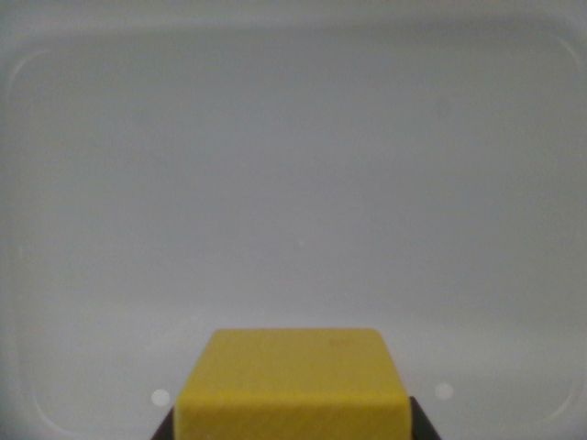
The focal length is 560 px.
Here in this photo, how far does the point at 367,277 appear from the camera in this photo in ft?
1.56

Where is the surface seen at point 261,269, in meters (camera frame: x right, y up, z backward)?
(-0.030, -0.037, -0.478)

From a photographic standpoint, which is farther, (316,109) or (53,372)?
(53,372)

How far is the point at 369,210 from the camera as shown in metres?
0.47

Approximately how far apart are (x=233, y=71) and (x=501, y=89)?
216 mm

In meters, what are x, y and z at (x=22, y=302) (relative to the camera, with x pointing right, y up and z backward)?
(-0.237, -0.065, -0.487)

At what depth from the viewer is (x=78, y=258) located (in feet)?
1.58

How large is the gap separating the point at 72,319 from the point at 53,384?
0.06m

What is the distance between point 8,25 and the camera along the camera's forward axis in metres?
0.46

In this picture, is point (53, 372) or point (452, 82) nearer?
point (452, 82)

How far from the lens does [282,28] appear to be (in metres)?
0.45

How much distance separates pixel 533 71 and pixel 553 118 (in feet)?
0.14

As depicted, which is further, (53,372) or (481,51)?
(53,372)

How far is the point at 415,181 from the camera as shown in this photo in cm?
46.5

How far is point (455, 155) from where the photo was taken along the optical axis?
1.514 feet

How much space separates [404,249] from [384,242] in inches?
0.71

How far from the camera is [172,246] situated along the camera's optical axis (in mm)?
478

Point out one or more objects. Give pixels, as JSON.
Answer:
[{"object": "yellow cube", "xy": [293, 385]}]
